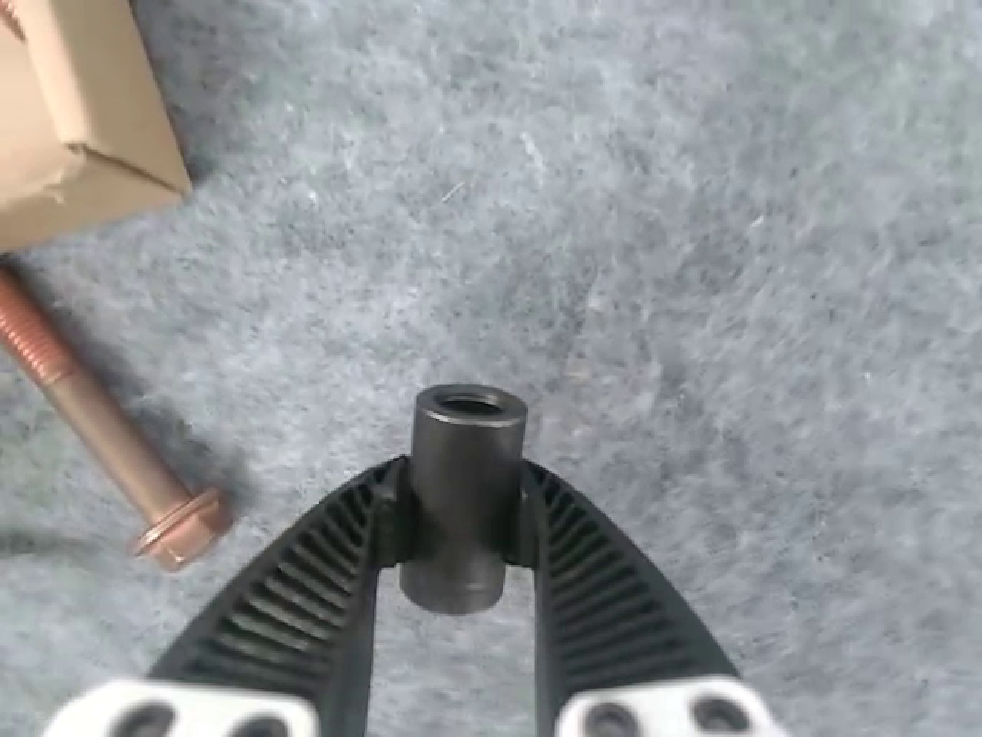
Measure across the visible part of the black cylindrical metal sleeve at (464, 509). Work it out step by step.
Physical size ≈ 4.1 cm
Edges: (455, 615), (476, 386)
Size in pixels = √((476 − 455)² + (615 − 386)²) = 230 px
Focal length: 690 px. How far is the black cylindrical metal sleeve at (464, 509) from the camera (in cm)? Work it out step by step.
Depth = focal length × physical size / size in pixels = 690 × 4.1 / 230 = 12.3 cm
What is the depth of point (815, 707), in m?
0.158
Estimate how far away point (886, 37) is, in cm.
14.2
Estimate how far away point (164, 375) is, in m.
0.153
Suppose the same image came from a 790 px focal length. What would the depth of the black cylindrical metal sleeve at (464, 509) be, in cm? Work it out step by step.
Depth = focal length × physical size / size in pixels = 790 × 4.1 / 230 = 14.1 cm
